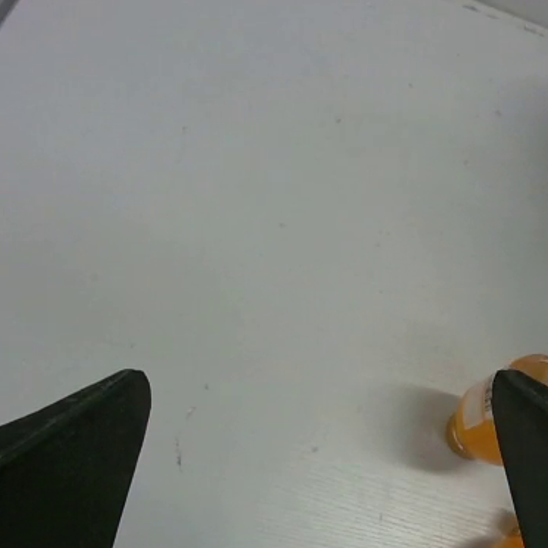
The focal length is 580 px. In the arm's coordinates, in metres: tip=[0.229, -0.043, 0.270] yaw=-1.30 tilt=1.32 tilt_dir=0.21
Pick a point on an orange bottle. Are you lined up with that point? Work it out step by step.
Orange bottle: at (470, 429)
Where the gripper would land if lowered vertically: (236, 503)
Offset right in the image: about 0.147 m
Offset up in the image: about 0.044 m
Image right, in the arm's axes = (cos(yaw), sin(yaw)) = (cos(-1.30), sin(-1.30)) = (0.267, -0.964)
Image up, in the arm's axes = (-sin(yaw), cos(yaw)) = (0.964, 0.267)
Move = offset right * image right + offset up * image up = 0.147 * (0.267, -0.964) + 0.044 * (0.964, 0.267) = (0.082, -0.130) m
Target = tip + move = (0.229, -0.043) + (0.082, -0.130) = (0.311, -0.173) m
Distance to move = sqrt(0.082^2 + (-0.130)^2) = 0.154 m
Lined up (within 0.02 m)? 0.154 >= 0.02, so no
